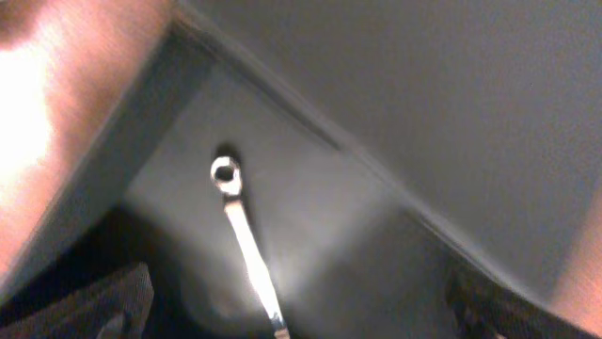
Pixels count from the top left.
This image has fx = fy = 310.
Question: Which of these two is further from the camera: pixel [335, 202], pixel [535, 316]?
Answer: Pixel [335, 202]

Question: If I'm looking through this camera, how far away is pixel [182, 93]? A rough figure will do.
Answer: Around 18 cm

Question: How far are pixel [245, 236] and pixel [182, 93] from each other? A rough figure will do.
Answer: Around 10 cm

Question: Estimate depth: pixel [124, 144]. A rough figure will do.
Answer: Around 15 cm

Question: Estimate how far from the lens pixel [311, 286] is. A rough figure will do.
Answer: Around 22 cm

